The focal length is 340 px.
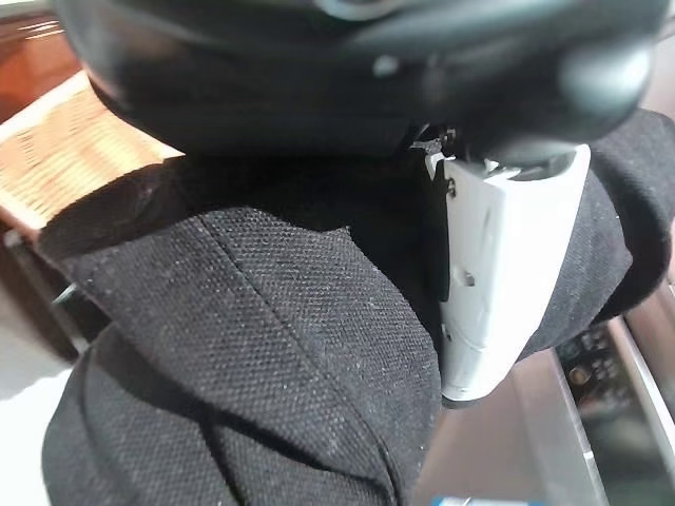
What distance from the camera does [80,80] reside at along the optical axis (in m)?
0.291
